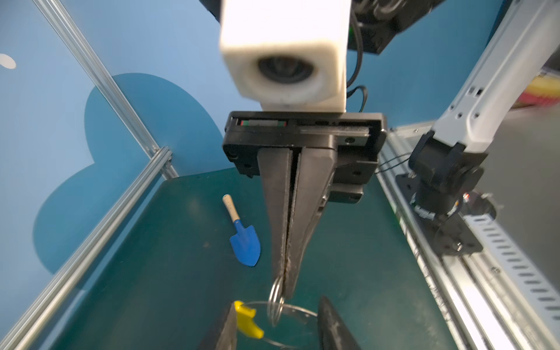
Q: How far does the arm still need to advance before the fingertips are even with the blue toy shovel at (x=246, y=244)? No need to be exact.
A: About 0.28 m
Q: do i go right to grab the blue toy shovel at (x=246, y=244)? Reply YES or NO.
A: NO
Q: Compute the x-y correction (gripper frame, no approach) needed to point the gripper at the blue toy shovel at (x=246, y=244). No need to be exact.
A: Left: 0.06 m, down: 0.20 m
